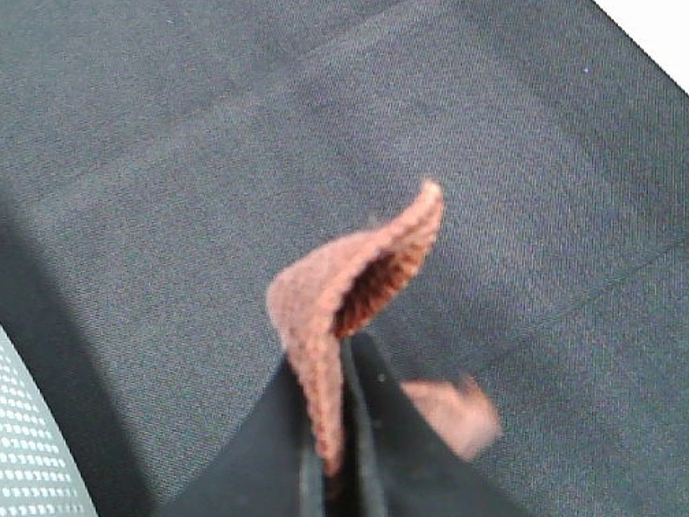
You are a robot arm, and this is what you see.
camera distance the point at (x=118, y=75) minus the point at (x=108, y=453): 0.098 m
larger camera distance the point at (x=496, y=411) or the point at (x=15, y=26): the point at (x=15, y=26)
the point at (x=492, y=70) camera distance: 0.550 m
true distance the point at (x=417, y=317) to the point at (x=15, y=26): 0.452 m
